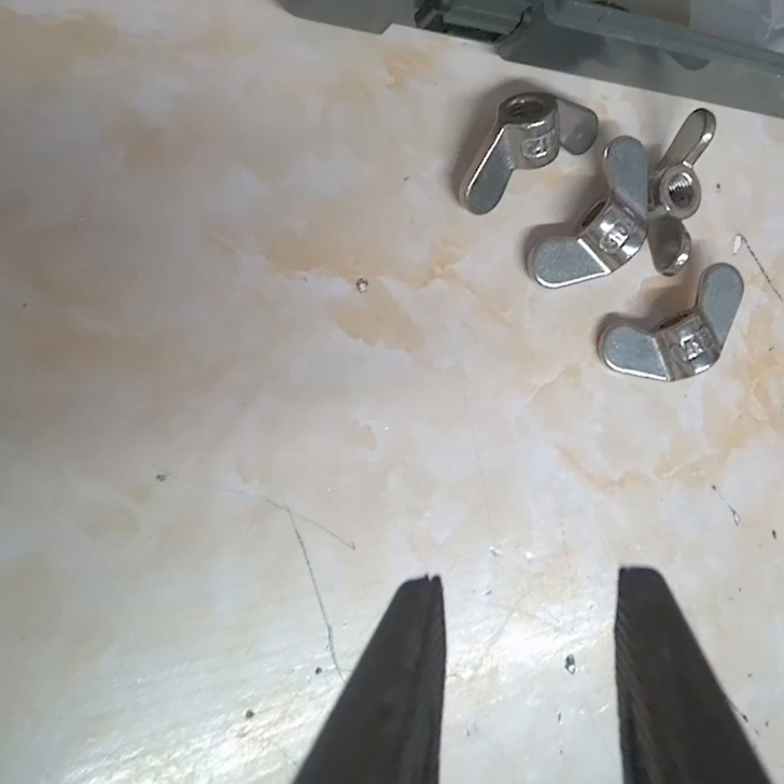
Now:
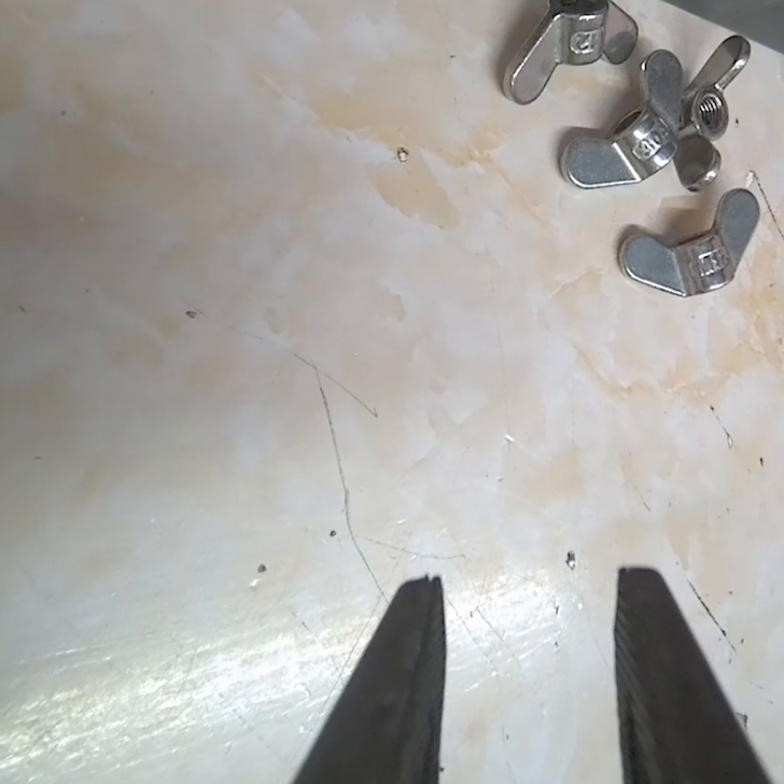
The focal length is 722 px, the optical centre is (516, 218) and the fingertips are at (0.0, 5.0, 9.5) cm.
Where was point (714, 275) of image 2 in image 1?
[697, 357]
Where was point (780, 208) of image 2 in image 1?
[774, 267]
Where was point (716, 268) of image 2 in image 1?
[699, 351]
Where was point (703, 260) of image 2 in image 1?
[685, 343]
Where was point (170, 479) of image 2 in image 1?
[152, 639]
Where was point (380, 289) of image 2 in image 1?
[349, 422]
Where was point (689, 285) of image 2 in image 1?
[673, 370]
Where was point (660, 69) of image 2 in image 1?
[622, 156]
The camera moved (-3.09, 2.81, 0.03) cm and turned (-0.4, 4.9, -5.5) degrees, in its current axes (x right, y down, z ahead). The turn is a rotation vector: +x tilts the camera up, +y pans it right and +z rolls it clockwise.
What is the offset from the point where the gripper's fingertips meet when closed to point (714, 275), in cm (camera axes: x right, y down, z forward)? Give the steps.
Same point in image 1: (697, 357)
Lens distortion: small
Corrected for the turn = (697, 357) rotated by (0.4, -4.9, 5.5) degrees = (619, 363)
Parallax in x = 619 - 714 = -95 px
Pixels from centre = 619 - 516 = 103 px
Depth = (focal length × move right - pixels from centre × move ahead) / parallax = (722 × (-3.09) - 103 × 0.03) / (-95) = (-2230.98 - 3.09) / (-95) = -2234.07 / (-95) = 23.5 cm
Right of the camera ≈ 6.4 cm
Down from the camera ≈ 1.7 cm
From the fingertips = (right, down, depth) - fingertips = (6.4, 1.7, 23.5) - (0.0, 5.0, 9.5) = (6.4, -3.3, 14.0) cm
Between the fingers? no
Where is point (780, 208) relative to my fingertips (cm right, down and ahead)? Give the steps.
Same point in image 1: (774, 267)
Lens distortion: small
Corrected for the turn = (774, 267) rotated by (0.4, -4.9, 5.5) degrees = (701, 282)
Parallax in x = 701 - 780 = -79 px
Pixels from centre = 701 - 516 = 185 px
Depth = (focal length × move right - pixels from centre × move ahead) / parallax = (722 × (-3.09) - 185 × 0.03) / (-79) = (-2230.98 - 5.55) / (-79) = -2236.53 / (-79) = 28.3 cm
Right of the camera = (x - centre x) × depth / focal length = (780 - 516) × 28.3 / 722 = 10.3 cm
Down from the camera = (y - centre y) × depth / focal length = (208 - 218) × 28.3 / 722 = -0.4 cm
From the fingertips = (right, down, depth) - fingertips = (10.3, -0.4, 28.3) - (0.0, 5.0, 9.5) = (10.3, -5.4, 18.8) cm
Between the fingers? no
